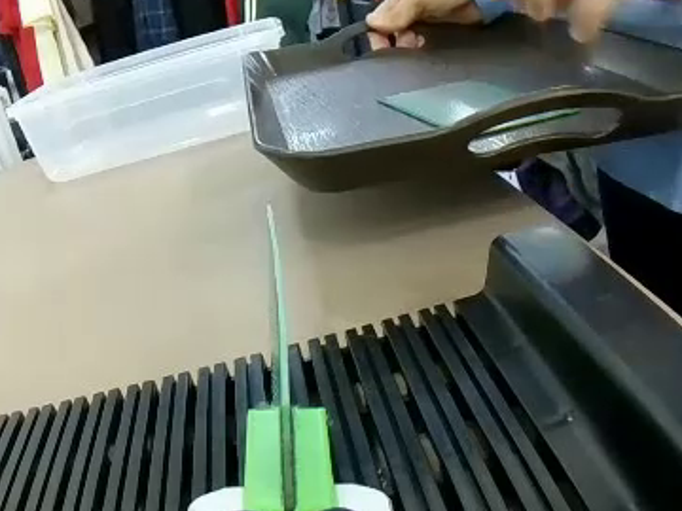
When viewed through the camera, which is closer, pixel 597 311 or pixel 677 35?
pixel 597 311

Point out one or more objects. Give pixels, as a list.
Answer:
- board [275,339]

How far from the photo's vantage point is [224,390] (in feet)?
0.861

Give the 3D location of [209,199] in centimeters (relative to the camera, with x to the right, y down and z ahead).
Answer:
(-11.0, -4.7, 56.5)

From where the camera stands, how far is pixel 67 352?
1.181 feet

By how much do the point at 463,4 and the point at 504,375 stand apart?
1.560ft

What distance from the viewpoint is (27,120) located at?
689mm

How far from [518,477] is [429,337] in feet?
0.299

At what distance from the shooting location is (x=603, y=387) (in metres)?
0.191

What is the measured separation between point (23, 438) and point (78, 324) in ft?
0.480

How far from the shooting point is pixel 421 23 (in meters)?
0.653

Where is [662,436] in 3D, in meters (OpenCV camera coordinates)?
(0.084, 0.046, 0.160)

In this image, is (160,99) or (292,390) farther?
(160,99)

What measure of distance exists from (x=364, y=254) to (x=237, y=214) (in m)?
0.145

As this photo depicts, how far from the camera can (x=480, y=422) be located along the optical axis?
0.215 meters

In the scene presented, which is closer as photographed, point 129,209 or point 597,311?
point 597,311

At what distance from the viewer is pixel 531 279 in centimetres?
24.3

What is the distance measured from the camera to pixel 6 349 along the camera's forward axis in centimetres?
38.1
